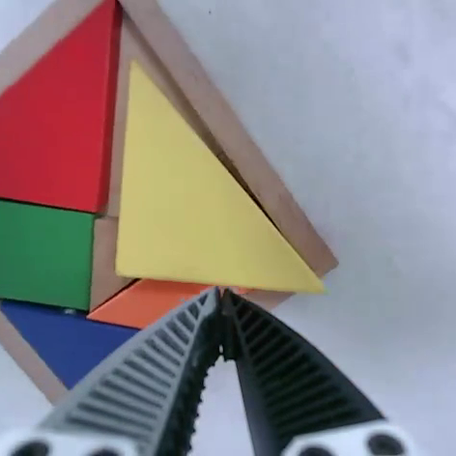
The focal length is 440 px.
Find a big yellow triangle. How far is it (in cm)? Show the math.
Position in the image: (188, 204)
Edge pixels: (116, 271), (230, 174)
Size in the image = √((230 - 116)² + (271 - 174)²) = 150 px
Physical size ≈ 5.2 cm
Distance from the camera = focal length · physical size / size in the image = 440 · 5.2 / 150 = 15.3 cm
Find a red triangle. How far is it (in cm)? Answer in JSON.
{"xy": [43, 128], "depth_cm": 14.5}
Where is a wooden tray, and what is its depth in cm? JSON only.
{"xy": [227, 137], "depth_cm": 14.5}
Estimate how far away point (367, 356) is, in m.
0.160
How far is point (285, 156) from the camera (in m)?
0.147
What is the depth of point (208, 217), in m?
0.149
